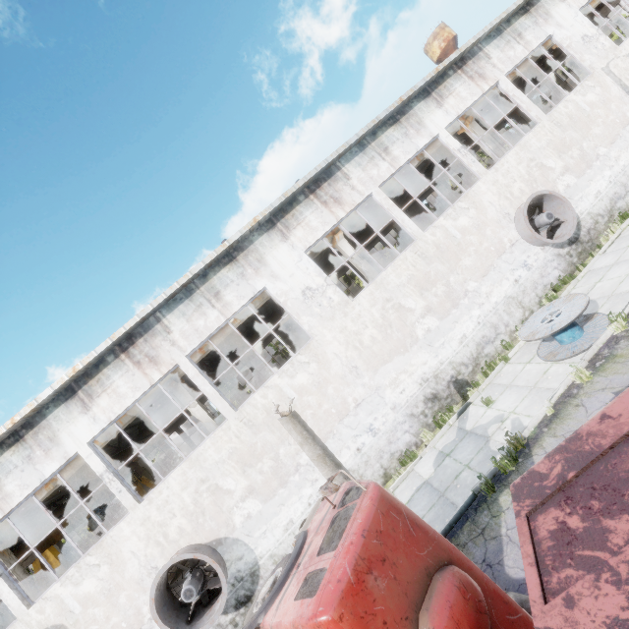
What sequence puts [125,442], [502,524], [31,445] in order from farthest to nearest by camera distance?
[125,442] > [31,445] > [502,524]

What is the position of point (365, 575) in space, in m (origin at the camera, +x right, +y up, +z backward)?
(0.57, -2.95, -3.55)

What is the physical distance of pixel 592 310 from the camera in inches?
389

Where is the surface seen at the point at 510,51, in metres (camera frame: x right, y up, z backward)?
(8.89, 11.93, -14.27)

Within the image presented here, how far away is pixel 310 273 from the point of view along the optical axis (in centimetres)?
1184

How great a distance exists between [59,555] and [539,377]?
20345 mm

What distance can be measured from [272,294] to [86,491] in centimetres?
2750

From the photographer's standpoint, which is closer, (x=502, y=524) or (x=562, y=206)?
(x=502, y=524)

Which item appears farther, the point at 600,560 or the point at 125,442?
the point at 125,442

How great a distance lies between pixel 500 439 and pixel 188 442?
26125 millimetres

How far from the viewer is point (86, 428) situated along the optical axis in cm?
1038

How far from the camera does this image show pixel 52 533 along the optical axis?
14.9 meters

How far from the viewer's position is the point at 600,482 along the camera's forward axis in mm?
2328

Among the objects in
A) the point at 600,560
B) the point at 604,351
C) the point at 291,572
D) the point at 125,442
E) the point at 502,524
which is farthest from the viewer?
the point at 125,442

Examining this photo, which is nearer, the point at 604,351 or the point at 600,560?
the point at 600,560

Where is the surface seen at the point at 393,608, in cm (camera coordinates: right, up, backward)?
(87, -322, -345)

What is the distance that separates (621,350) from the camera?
766 centimetres

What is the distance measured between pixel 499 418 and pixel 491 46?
1618 cm

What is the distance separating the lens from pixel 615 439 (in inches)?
96.9

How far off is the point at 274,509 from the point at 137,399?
5.94 metres

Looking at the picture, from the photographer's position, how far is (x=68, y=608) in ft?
31.3

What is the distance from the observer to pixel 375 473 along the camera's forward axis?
10.9 m

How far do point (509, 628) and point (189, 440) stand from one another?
92.3 feet
